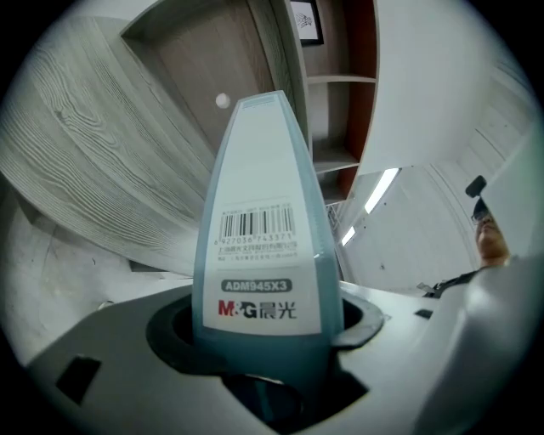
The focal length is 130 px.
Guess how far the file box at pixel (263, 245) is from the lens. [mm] 67
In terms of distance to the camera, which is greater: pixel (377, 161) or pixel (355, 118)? pixel (377, 161)
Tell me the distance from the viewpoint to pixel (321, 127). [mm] 438
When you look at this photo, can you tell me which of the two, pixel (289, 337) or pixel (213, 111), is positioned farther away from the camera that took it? pixel (213, 111)
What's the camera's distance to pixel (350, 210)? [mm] 3654
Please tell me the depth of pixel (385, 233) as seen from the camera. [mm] 2332
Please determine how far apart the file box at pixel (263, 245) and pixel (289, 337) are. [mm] 47
